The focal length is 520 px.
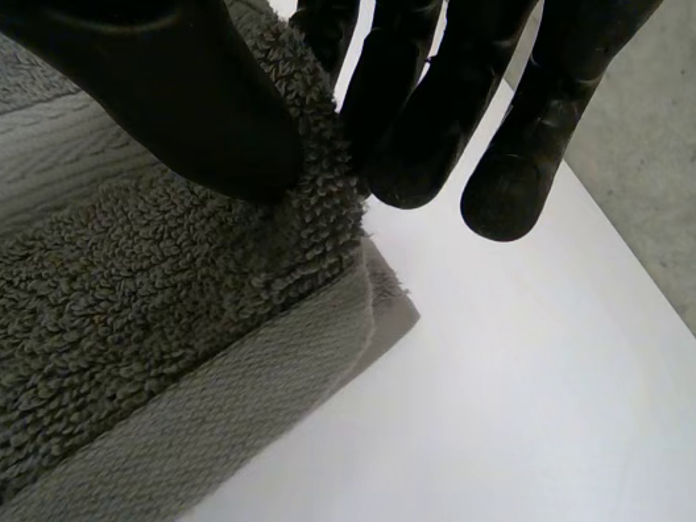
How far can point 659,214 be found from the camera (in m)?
0.54

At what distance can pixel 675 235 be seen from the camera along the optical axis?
539mm

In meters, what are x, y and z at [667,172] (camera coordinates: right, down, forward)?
(0.328, -0.092, 0.532)

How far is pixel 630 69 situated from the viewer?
0.53 meters

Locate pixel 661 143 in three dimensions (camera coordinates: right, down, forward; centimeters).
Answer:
(32.1, -12.1, 53.0)

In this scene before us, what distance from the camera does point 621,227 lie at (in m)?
0.57

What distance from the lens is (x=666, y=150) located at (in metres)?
0.53

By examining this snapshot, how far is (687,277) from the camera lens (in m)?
0.54

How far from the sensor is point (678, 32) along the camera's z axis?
0.50 m

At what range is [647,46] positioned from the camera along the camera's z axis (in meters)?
0.52

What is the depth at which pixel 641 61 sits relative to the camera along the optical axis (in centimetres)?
52.6

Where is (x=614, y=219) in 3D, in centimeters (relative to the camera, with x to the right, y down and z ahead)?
(29.3, -4.6, 57.1)
